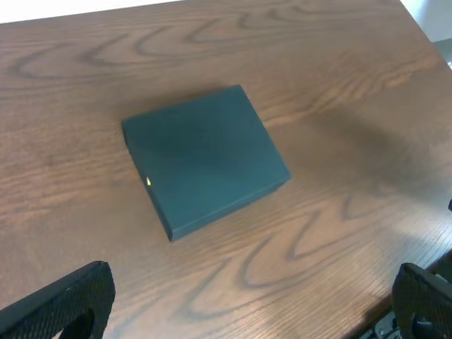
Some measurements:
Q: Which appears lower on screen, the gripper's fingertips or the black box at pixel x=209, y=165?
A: The gripper's fingertips.
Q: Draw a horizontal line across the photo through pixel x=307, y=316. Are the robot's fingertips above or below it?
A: Above.
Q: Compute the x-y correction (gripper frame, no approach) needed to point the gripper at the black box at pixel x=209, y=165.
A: Left 2.4 inches, down 4.7 inches.
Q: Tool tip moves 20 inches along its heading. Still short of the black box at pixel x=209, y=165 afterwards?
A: No.
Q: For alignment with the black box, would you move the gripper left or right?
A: Left.
